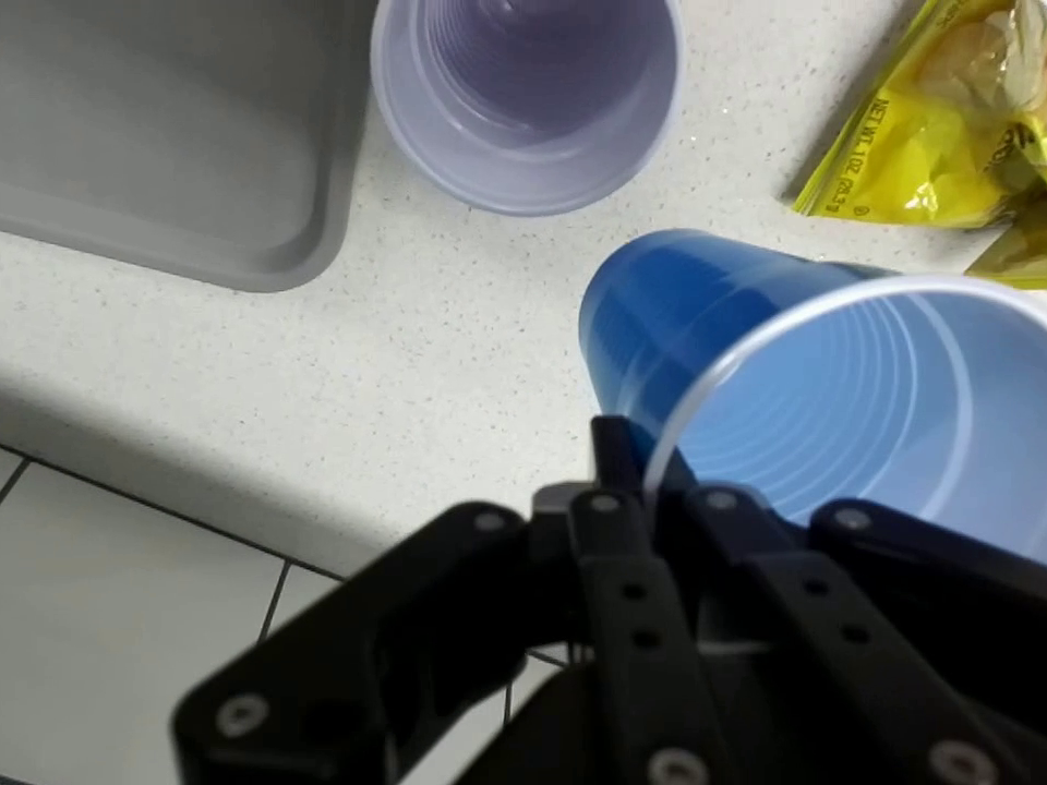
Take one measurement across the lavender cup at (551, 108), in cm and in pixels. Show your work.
Physical size ≈ 8.9 cm
Edges: (380, 108), (672, 108)
Apparent size = 672 - 380 = 292 px
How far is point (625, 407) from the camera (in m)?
0.168
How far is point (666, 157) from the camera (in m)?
0.376
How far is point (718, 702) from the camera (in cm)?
8.7
